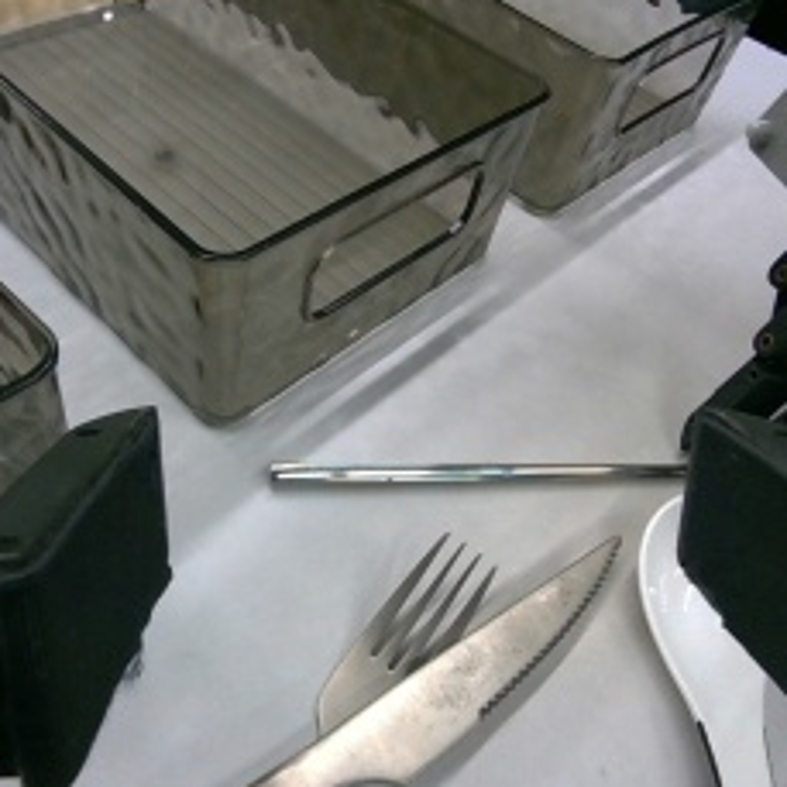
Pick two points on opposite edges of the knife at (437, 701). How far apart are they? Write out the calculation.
True size ~ 2.0 cm
Edge pixels: (416, 670), (462, 738)
Apparent size = sqrt((462 - 416)**2 + (738 - 670)**2) = 82 px
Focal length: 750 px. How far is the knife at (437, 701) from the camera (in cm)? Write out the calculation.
Distance from the camera = focal length * true size / apparent size = 750 * 2.0 / 82 = 18.3 cm
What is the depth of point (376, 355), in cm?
27.5
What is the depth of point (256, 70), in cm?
36.7
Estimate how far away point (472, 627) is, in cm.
21.6
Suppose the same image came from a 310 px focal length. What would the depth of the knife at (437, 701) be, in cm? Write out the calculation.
Distance from the camera = focal length * true size / apparent size = 310 * 2.0 / 82 = 7.6 cm
